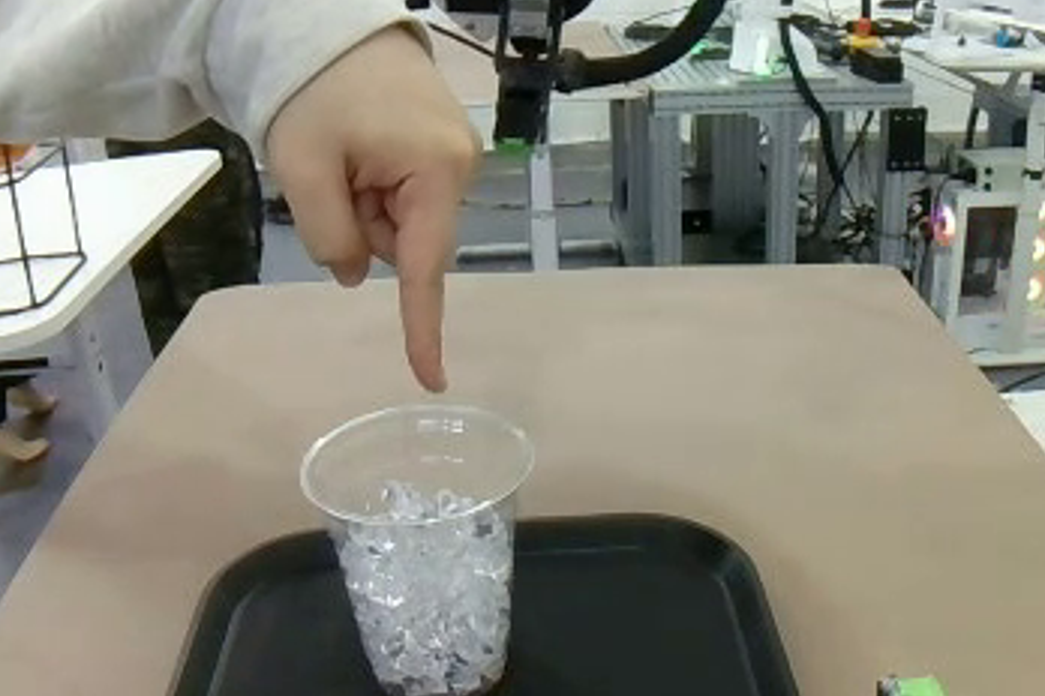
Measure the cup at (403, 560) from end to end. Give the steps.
Actual size ≈ 12.1 cm
Endpoints: (386, 690), (424, 407)
Size in pixels = √((424 - 386)² + (690 - 407)²) = 286 px
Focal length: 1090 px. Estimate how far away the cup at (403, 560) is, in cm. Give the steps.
Distance = focal length · actual size / size in pixels = 1090 · 12.1 / 286 = 46.1 cm
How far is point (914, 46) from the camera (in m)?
2.33
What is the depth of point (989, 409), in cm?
67.2
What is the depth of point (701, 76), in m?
2.28
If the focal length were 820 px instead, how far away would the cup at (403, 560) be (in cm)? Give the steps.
Distance = focal length · actual size / size in pixels = 820 · 12.1 / 286 = 34.7 cm
